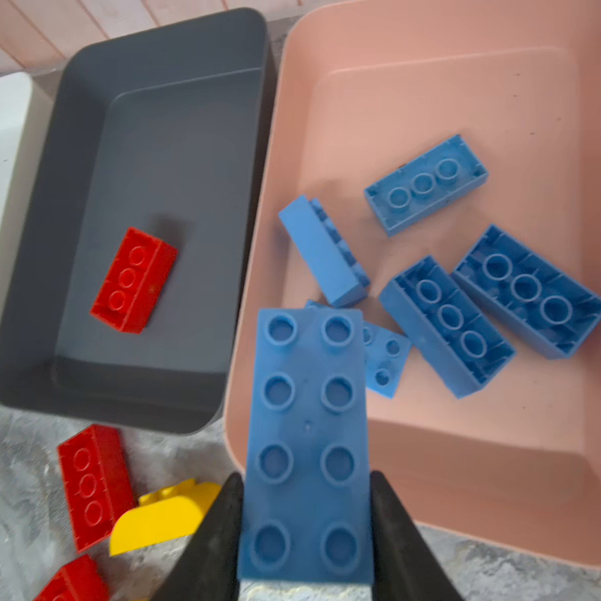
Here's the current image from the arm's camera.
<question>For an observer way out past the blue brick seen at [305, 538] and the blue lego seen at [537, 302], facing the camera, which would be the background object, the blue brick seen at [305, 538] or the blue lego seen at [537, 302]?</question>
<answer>the blue brick</answer>
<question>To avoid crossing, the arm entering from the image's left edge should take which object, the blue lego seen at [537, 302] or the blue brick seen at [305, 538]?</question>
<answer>the blue brick</answer>
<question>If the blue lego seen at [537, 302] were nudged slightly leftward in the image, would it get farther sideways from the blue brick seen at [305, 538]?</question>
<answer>no</answer>
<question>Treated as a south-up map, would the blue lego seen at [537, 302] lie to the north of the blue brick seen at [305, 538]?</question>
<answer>no</answer>
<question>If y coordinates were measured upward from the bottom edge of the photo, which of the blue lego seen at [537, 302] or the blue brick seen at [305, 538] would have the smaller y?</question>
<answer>the blue brick</answer>
